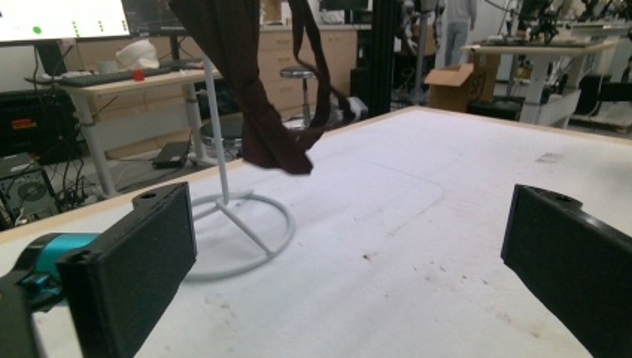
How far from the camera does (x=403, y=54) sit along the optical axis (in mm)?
3800

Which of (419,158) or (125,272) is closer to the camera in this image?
(125,272)

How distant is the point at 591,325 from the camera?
0.216 feet

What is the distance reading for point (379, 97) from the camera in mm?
1841

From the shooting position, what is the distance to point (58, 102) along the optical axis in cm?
206.2

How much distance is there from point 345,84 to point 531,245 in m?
3.567

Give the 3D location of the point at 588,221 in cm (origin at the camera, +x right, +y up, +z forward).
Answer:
(5.8, -0.9, 6.8)

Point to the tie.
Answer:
[257, 112]

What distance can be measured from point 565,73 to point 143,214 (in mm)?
3257

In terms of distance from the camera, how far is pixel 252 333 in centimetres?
20.1

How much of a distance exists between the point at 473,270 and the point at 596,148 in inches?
15.75

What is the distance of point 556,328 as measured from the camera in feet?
0.651

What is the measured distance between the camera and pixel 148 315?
0.222 feet

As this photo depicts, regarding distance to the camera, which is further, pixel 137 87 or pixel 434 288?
pixel 137 87

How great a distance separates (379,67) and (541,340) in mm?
1733

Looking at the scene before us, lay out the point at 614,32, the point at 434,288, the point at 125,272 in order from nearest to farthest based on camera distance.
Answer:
the point at 125,272 < the point at 434,288 < the point at 614,32

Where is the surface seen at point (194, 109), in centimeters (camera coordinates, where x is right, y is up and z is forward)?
(-70.2, 40.1, 186.2)

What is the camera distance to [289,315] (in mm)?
213
